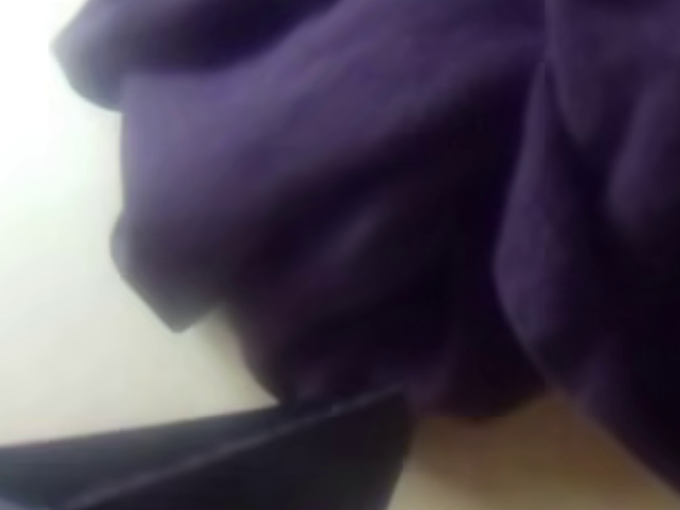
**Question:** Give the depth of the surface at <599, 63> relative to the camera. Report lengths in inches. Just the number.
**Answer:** 4.0

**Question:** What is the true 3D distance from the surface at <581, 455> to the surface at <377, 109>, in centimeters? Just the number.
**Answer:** 8.8

